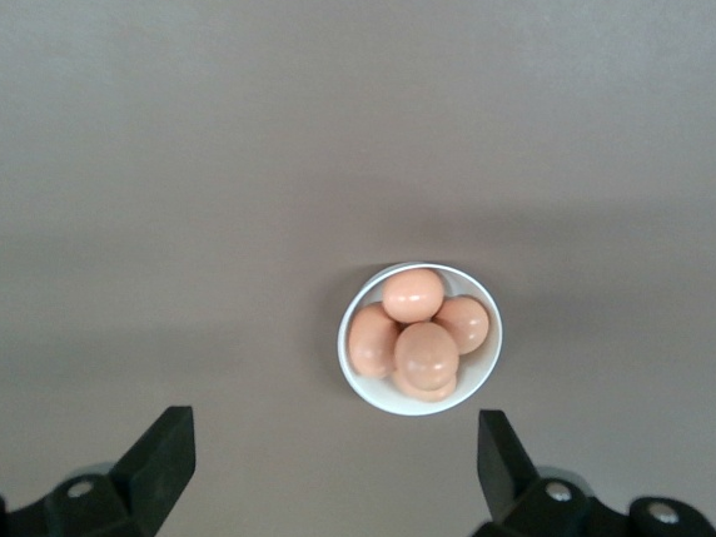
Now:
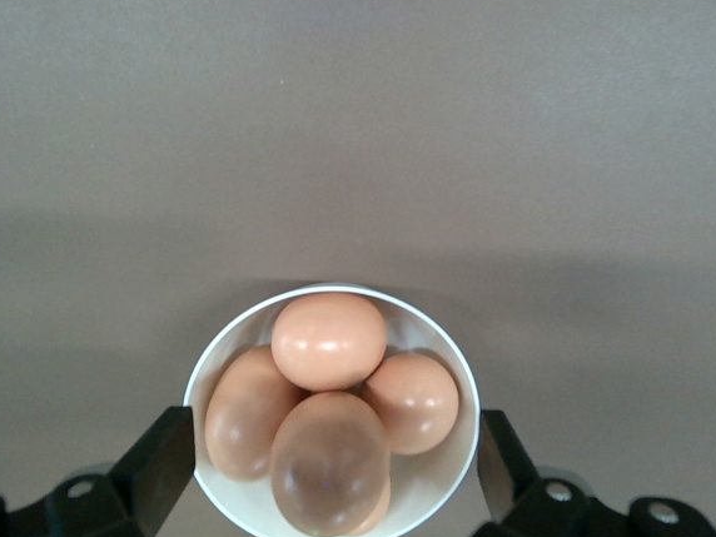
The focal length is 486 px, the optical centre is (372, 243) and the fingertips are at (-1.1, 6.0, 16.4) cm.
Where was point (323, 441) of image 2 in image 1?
[423, 345]
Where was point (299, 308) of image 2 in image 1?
[395, 280]
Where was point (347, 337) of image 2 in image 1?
[423, 292]
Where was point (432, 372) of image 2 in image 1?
[471, 306]
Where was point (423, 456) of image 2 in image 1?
[471, 354]
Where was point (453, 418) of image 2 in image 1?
[486, 330]
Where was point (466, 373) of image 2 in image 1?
[491, 304]
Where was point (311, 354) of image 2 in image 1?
[407, 304]
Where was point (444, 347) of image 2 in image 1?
[476, 291]
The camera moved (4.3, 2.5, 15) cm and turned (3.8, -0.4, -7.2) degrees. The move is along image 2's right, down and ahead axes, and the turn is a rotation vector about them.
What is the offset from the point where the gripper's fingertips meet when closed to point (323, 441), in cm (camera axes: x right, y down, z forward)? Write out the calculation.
Match in image 1: (423, 345)
Lens distortion: small
Without the rotation = (423, 345) rotated by (-3.8, 0.4, 7.2) degrees = (412, 385)
Parallax in x = 412 - 323 = 89 px
Pixels from centre = 412 - 372 = 40 px
Depth = (focal length * move right - pixels from centre * move ahead) / parallax = (486 * 4.3 - 40 * 15) / 89 = (2089.8 - 600) / 89 = 1489.8 / 89 = 16.7 cm
Right of the camera = (x - centre x) * depth / focal length = (323 - 372) * 16.7 / 486 = -1.7 cm
Down from the camera = (y - centre y) * depth / focal length = (441 - 243) * 16.7 / 486 = 6.8 cm
Offset = (right, down, depth) - fingertips = (-1.7, 6.8, 16.7) - (-1.1, 6.0, 16.4) = (-0.6, 0.8, 0.3) cm
Would the fingertips close on that exact spot? yes
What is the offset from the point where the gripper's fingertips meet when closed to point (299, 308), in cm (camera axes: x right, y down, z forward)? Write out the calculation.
Match in image 1: (395, 280)
Lens distortion: small
Without the rotation = (395, 280) rotated by (-3.8, 0.4, 7.2) degrees = (392, 315)
Parallax in x = 392 - 299 = 93 px
Pixels from centre = 392 - 372 = 20 px
Depth = (focal length * move right - pixels from centre * move ahead) / parallax = (486 * 4.3 - 20 * 15) / 93 = (2089.8 - 300) / 93 = 1789.8 / 93 = 19.2 cm
Right of the camera = (x - centre x) * depth / focal length = (299 - 372) * 19.2 / 486 = -2.9 cm
Down from the camera = (y - centre y) * depth / focal length = (308 - 243) * 19.2 / 486 = 2.6 cm
Offset = (right, down, depth) - fingertips = (-2.9, 2.6, 19.2) - (-1.1, 6.0, 16.4) = (-1.8, -3.4, 2.8) cm
Would the fingertips close on that exact spot? no
